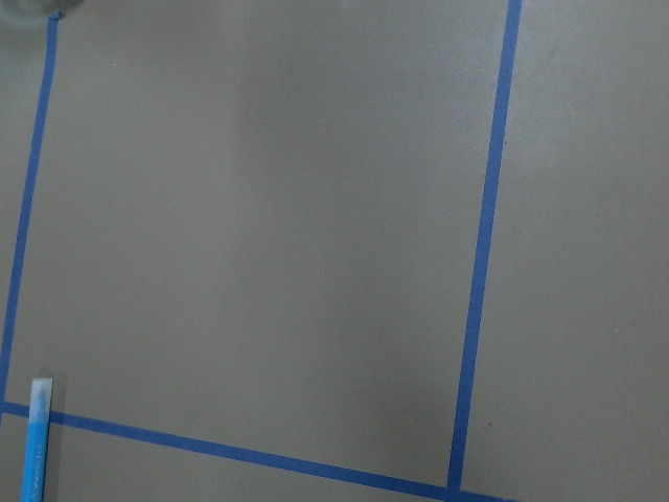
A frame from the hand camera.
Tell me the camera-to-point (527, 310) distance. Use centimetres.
36.3 cm
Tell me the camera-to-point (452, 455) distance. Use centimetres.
36.4 cm
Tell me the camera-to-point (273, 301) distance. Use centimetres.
39.4 cm
